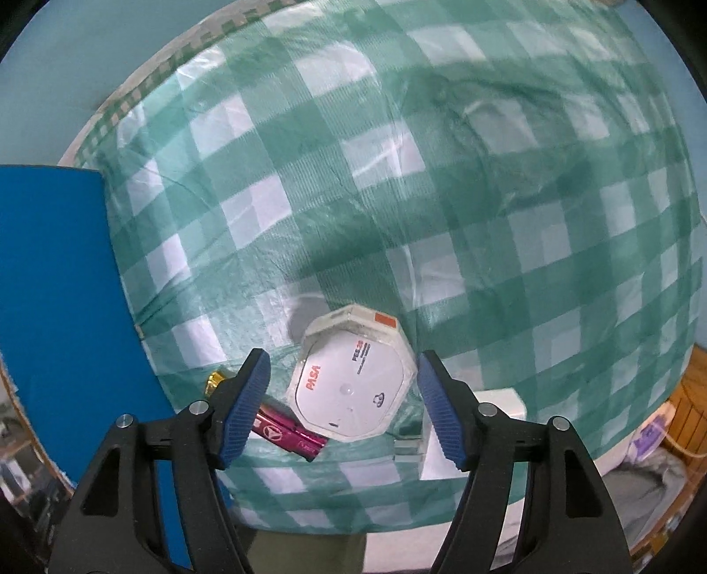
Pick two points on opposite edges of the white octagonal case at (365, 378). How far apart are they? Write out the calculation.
Real span ≈ 5.1 cm
Opposite edges: (298, 358), (408, 391)
Span in the image = √((408 - 298)² + (391 - 358)²) = 115 px
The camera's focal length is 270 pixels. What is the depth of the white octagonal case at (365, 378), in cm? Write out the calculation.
Distance = focal length · real span / span in the image = 270 · 5.1 / 115 = 12.0 cm
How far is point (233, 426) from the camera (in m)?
0.071
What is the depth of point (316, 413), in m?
0.121
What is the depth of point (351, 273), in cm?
12.7
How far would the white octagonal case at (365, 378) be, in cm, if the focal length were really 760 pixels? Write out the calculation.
Distance = focal length · real span / span in the image = 760 · 5.1 / 115 = 33.7 cm
